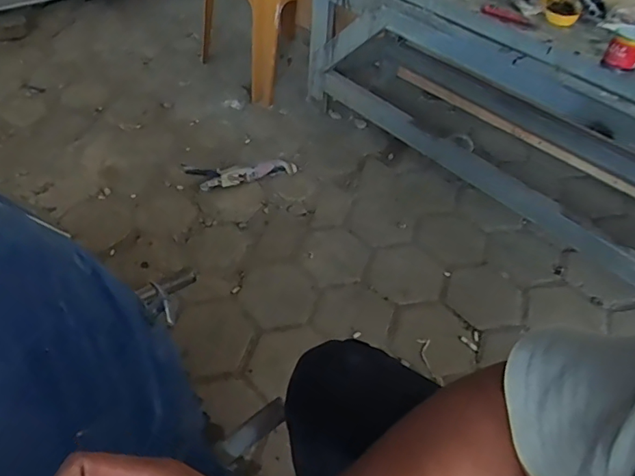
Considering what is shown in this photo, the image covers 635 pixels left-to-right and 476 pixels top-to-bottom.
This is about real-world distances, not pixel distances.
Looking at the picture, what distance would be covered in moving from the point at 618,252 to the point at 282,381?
797 mm

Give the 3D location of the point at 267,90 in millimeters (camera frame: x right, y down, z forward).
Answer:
(-184, -539, 1775)

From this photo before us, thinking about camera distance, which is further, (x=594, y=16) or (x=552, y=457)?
(x=594, y=16)

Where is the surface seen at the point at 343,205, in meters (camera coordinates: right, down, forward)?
(0.075, -0.094, 1.417)

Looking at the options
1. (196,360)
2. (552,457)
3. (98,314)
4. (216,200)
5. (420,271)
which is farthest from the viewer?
(216,200)

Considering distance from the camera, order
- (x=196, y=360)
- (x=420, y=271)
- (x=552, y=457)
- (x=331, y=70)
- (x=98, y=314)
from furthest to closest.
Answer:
(x=331, y=70) → (x=420, y=271) → (x=196, y=360) → (x=98, y=314) → (x=552, y=457)

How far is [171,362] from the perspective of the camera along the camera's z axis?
67.8 cm

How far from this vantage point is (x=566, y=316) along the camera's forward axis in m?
1.203

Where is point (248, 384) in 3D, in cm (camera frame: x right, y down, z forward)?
(-15.1, 31.7, 106.6)

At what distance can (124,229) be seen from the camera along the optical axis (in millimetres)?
1323

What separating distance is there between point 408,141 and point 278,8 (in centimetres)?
59.9

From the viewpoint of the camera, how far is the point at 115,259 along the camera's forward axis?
127.4 cm

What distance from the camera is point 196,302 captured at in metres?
1.185

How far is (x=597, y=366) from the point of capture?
337mm

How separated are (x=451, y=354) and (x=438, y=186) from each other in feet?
1.828

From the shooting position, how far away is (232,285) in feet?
4.078

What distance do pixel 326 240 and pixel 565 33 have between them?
0.745 meters

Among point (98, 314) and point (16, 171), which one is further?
point (16, 171)

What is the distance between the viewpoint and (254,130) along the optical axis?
1.663 m

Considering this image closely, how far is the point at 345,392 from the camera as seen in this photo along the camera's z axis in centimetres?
51.8

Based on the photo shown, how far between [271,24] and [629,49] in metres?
1.040

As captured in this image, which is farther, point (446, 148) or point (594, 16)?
point (446, 148)

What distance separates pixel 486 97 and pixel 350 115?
0.447 m
